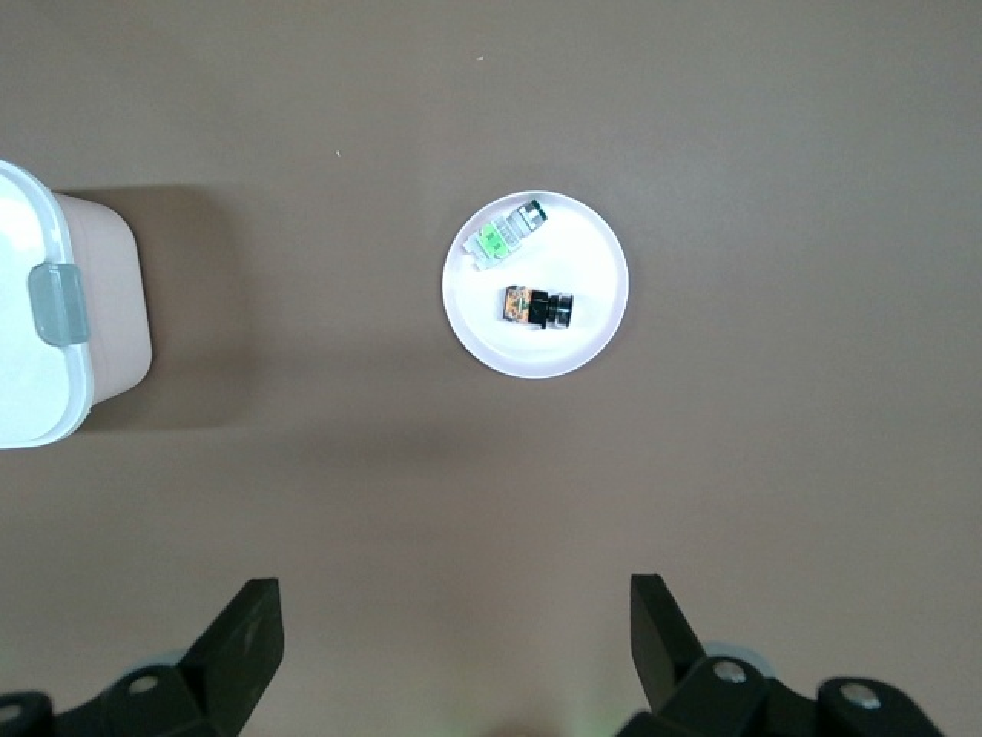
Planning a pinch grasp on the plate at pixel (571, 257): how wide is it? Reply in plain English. To fit around the plate at pixel (571, 257), the fingers should spread 18.4 centimeters.
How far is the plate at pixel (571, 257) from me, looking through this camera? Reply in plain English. The camera is separated from the plate at pixel (571, 257) by 59.6 centimeters.
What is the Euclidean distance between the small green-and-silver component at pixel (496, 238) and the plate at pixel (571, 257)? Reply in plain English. distance from the small green-and-silver component at pixel (496, 238) to the plate at pixel (571, 257) is roughly 8.0 centimeters
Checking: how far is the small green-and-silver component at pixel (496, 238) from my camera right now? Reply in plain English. In this image, the depth of the small green-and-silver component at pixel (496, 238) is roughly 57.4 centimeters.
